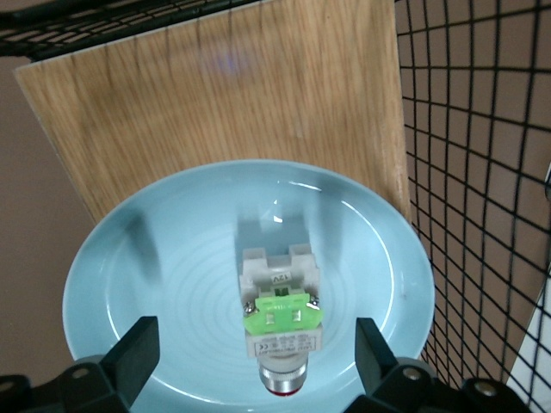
- Tell me how far into the scene the plate at (x=173, y=285) sits, measured from the camera. I need it in metres.
= 0.175
- Q: distance between the button at (x=280, y=323) and the plate at (x=173, y=285)? I need it in metres.
= 0.061
- Say the depth of the button at (x=280, y=323). I need it in metres.
= 0.153
- 0.1 metres: is the spot at pixel (x=328, y=348) farther than that from the camera?
= yes
- Could you check which is nearer to the camera, the spot at pixel (x=405, y=207) or the spot at pixel (x=142, y=86)?
= spot at pixel (x=142, y=86)
- please estimate depth for the spot at pixel (x=281, y=292)
I need it in metres.
= 0.153
- If I drew a straight line from the spot at pixel (x=405, y=207) to the spot at pixel (x=328, y=348), how long would it be? I need it in metres.
= 0.099
